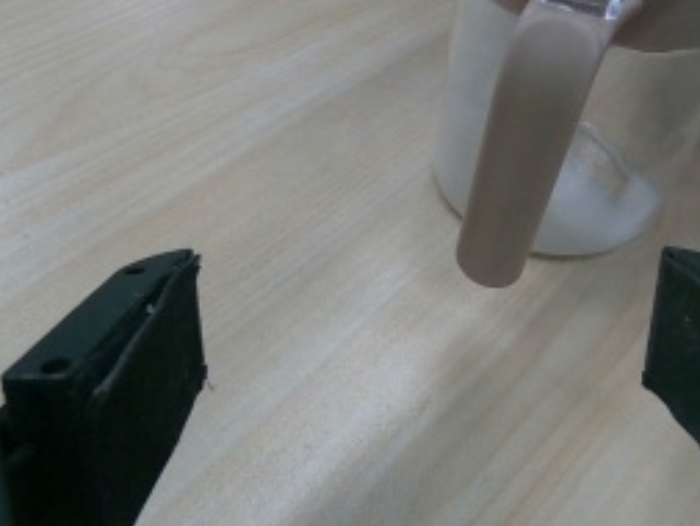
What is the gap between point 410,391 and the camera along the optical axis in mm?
159

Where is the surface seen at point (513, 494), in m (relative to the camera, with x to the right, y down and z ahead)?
(0.039, 0.055, 0.142)

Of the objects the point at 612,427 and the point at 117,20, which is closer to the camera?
the point at 612,427

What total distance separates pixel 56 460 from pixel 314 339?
0.337 ft

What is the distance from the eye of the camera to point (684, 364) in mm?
84

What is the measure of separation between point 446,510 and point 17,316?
127mm

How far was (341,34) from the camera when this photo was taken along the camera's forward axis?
0.268m

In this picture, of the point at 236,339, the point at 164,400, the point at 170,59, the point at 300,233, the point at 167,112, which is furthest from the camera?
the point at 170,59

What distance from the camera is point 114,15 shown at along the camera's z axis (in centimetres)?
27.5

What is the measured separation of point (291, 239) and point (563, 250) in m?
0.084

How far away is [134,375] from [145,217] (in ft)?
0.426

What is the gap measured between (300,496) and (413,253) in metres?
0.080

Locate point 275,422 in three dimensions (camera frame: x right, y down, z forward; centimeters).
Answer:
(-1.8, 4.0, 15.3)

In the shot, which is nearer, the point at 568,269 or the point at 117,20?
the point at 568,269

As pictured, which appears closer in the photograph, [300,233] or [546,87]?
[546,87]

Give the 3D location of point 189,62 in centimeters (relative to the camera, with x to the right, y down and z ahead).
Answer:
(-6.7, -8.4, 25.2)

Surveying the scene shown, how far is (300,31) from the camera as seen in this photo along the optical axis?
0.269m

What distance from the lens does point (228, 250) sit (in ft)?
0.618

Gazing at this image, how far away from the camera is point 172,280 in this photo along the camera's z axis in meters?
0.088

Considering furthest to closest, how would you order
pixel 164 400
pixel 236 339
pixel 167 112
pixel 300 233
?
pixel 167 112 > pixel 300 233 > pixel 236 339 > pixel 164 400

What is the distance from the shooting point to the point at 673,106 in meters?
0.144

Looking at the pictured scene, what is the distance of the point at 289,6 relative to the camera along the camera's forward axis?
283 mm

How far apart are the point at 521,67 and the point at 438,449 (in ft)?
0.301
